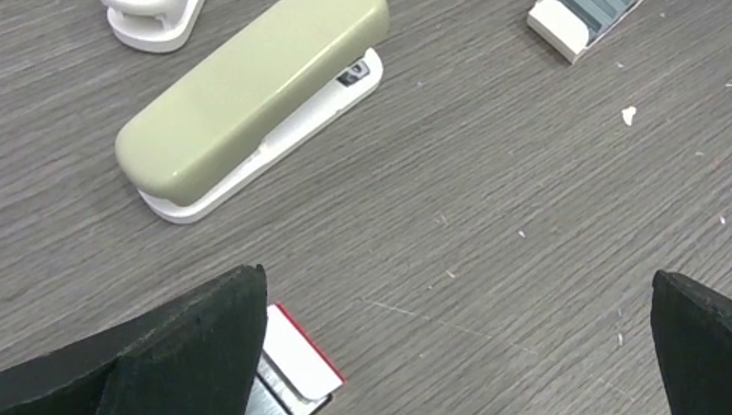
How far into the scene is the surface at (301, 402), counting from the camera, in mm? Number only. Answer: 212
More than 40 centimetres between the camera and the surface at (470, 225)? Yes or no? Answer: no
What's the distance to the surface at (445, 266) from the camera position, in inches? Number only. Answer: 9.8
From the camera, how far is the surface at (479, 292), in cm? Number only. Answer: 24.6
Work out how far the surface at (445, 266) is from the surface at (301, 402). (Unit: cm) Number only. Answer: 7.4
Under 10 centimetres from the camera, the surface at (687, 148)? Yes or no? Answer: no
